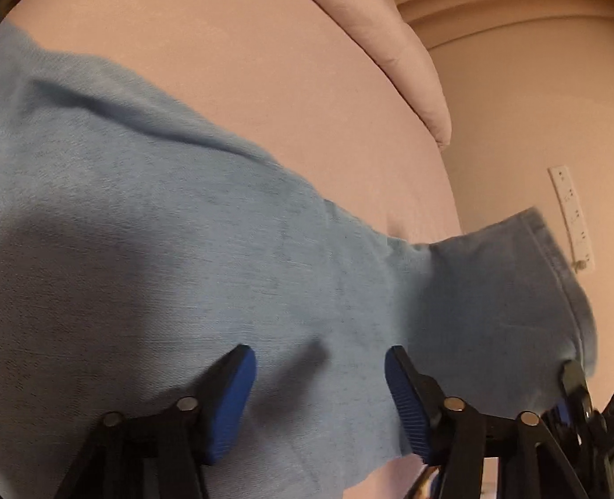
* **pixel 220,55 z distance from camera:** 13.4 cm
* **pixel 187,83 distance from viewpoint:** 11.3 cm
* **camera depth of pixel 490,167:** 82.0 cm
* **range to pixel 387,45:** 35.6 cm
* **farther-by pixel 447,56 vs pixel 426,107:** 40.8 cm
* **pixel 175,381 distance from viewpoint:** 7.8 cm
